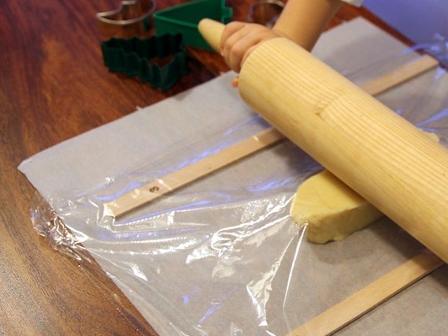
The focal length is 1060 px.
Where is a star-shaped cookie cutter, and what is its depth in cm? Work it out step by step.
Pixel: (127, 17)
Endpoints: (100, 32), (156, 3)
Apparent size = √((156 − 100)² + (32 − 3)²) = 63 px
True size ≈ 6.8 cm
Distance = focal length × true size ÷ apparent size = 1060 × 6.8 ÷ 63 = 114.4 cm
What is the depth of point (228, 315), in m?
0.869
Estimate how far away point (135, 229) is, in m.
0.928
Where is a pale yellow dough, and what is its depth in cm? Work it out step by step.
Pixel: (332, 208)
Endpoints: (293, 218), (438, 140)
Apparent size = √((438 − 293)² + (218 − 140)²) = 165 px
True size ≈ 14.4 cm
Distance = focal length × true size ÷ apparent size = 1060 × 14.4 ÷ 165 = 92.5 cm
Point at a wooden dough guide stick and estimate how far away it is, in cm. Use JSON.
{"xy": [418, 270], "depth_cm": 91.0}
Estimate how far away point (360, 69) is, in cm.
112.9
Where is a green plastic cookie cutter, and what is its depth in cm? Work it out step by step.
Pixel: (147, 58)
Endpoints: (102, 53), (186, 65)
Apparent size = √((186 − 102)² + (65 − 53)²) = 85 px
True size ≈ 8.6 cm
Distance = focal length × true size ÷ apparent size = 1060 × 8.6 ÷ 85 = 107.2 cm
